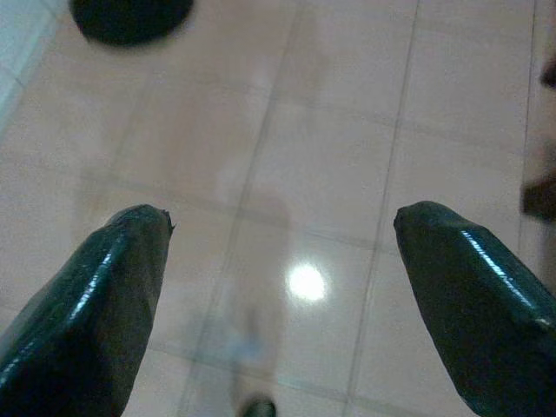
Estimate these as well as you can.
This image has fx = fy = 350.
Depth of the spot at (323, 85) from the viewer? No need to be exact. Tell me briefly. -> Roughly 79 cm from the viewpoint.
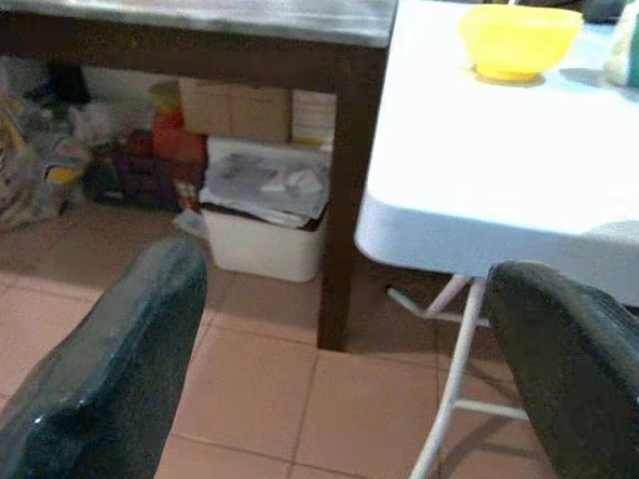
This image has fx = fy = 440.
Depth of the spot at (472, 256) from the viewer? No need to be exact. Tell me briefly. -> Roughly 22 cm from the viewpoint.
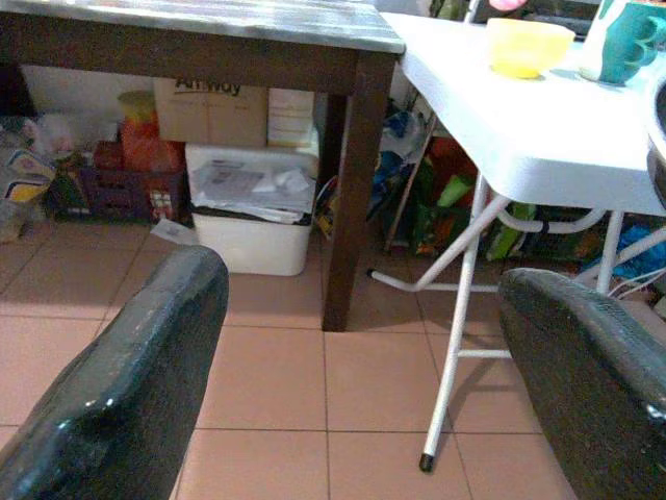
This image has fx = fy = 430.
Depth of the spot at (360, 422) from the viewer? No need to be exact. Tell me briefly. -> Roughly 91 cm from the viewpoint.
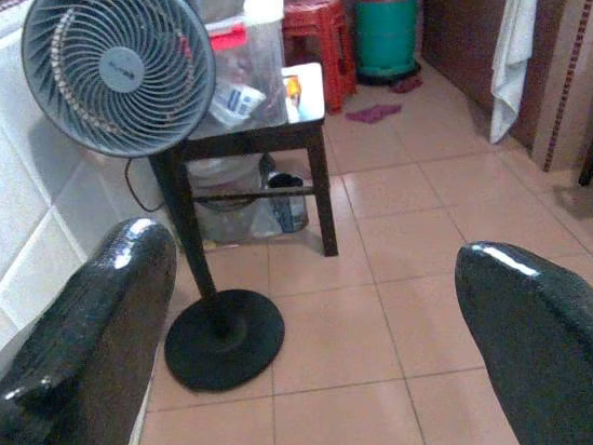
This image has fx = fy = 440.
Depth of the spot at (69, 310) from the viewer? No need to be exact. Tell me briefly. -> Roughly 6 cm from the viewpoint.
